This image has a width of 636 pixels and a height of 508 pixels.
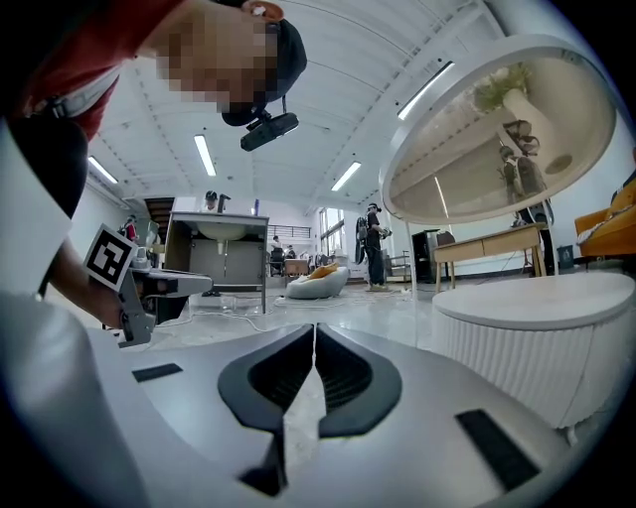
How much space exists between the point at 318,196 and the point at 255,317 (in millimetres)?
4221

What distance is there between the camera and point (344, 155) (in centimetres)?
283.1

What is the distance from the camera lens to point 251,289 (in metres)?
1.297

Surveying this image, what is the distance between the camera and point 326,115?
198.7 cm

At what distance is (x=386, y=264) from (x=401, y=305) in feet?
9.919

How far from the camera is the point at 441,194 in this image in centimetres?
27.8

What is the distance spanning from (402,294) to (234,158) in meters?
4.048

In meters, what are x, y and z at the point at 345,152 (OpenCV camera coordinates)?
(0.579, -2.080, 2.739)

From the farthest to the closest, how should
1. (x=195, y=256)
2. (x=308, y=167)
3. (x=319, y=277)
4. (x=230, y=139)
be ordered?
(x=308, y=167)
(x=230, y=139)
(x=319, y=277)
(x=195, y=256)

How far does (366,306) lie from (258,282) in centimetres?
104.7

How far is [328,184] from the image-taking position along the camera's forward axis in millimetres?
3940

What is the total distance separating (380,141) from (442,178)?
3.257 metres

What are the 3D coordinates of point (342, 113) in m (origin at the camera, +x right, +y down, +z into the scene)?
(0.415, -2.316, 1.944)

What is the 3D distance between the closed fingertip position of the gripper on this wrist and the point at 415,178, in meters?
0.291

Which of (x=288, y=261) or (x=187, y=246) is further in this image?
(x=288, y=261)

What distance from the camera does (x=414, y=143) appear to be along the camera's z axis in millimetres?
153

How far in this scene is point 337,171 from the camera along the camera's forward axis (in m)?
3.398

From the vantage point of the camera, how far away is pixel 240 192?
4.113 metres

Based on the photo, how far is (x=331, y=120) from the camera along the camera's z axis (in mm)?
2083

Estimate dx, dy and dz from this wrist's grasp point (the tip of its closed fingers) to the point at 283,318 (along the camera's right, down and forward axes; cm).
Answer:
(-22.2, 40.2, 85.4)

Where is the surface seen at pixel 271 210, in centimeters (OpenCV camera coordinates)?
(-178.4, -163.8, 562.0)

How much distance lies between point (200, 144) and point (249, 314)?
3.000 metres

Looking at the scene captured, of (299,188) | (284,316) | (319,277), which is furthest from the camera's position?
(299,188)

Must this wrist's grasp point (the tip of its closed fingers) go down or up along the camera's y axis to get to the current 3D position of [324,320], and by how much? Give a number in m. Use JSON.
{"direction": "down", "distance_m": 0.384}

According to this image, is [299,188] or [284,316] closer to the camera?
[284,316]

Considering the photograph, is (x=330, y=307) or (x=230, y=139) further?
(x=230, y=139)

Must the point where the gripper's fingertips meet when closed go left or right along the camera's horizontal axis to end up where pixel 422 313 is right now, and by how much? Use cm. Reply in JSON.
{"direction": "right", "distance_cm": 67.3}
